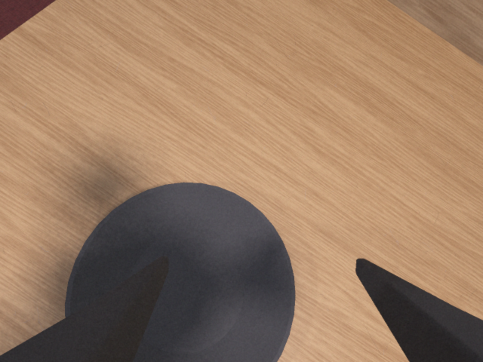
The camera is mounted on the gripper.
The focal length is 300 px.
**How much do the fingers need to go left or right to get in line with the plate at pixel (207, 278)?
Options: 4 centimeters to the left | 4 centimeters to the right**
4 centimeters to the left

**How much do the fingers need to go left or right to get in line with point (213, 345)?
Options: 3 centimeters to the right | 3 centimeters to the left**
3 centimeters to the left

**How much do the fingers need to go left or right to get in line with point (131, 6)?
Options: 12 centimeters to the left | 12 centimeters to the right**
12 centimeters to the left

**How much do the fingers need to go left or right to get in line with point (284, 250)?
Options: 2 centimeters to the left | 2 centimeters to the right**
2 centimeters to the right

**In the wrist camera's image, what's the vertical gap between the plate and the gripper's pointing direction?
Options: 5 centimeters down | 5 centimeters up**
5 centimeters down

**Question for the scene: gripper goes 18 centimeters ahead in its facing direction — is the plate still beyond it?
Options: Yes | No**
No

